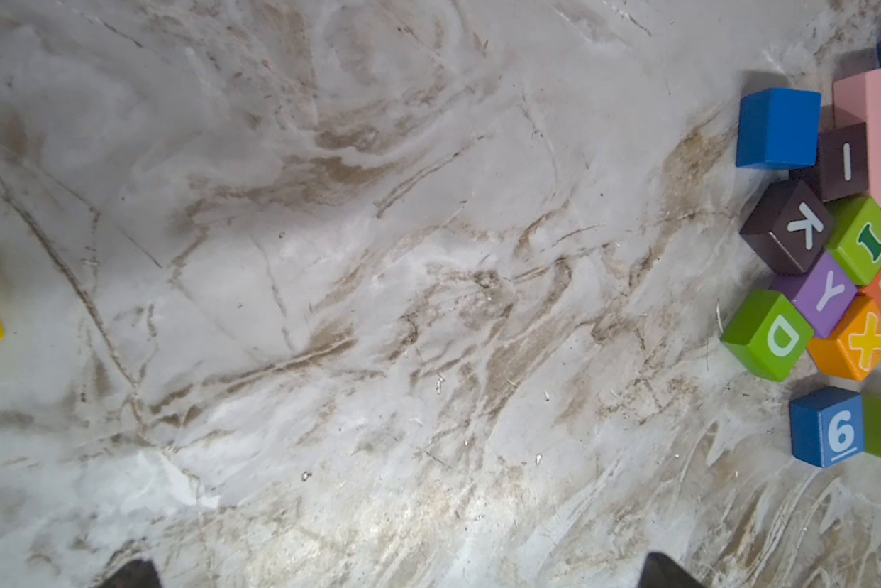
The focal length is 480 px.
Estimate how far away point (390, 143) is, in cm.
18.5
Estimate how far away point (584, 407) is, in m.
0.22
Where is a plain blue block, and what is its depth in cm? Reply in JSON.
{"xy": [779, 114], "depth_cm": 20.9}
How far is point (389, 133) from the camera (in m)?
0.18
